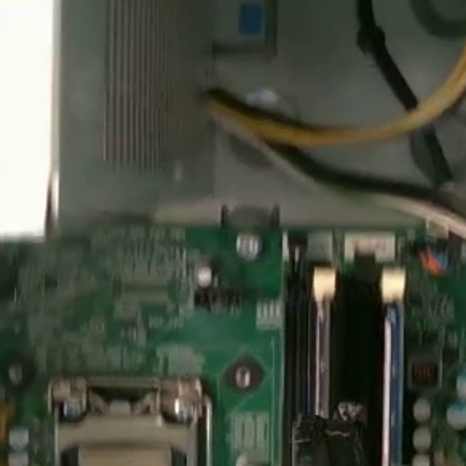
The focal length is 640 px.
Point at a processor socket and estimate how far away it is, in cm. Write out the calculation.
Pixel: (131, 433)
Edges: (55, 457), (210, 452)
Apparent size = √((210 - 55)² + (457 - 452)²) = 155 px
Real size ≈ 5.0 cm
Distance from the camera = focal length · real size / apparent size = 640 · 5.0 / 155 = 20.6 cm
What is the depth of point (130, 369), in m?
0.209
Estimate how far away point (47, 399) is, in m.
0.207
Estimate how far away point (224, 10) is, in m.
0.217
